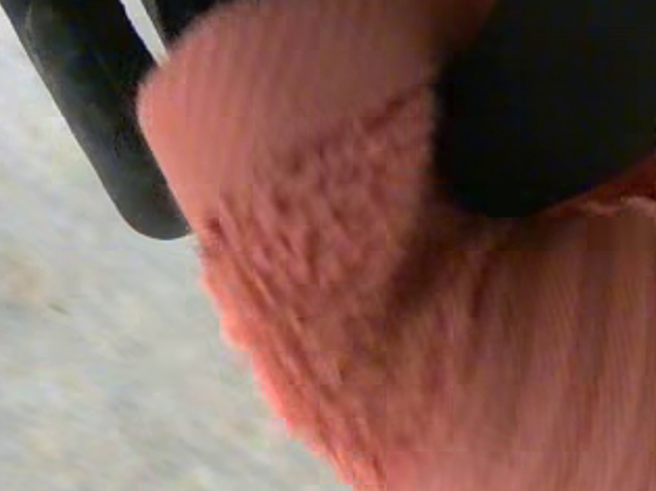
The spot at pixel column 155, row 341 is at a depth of 55.4 cm.
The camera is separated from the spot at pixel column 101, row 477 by 54.0 cm.
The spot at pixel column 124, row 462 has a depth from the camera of 54.2 cm.
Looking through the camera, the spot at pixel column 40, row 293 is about 55.4 cm away.
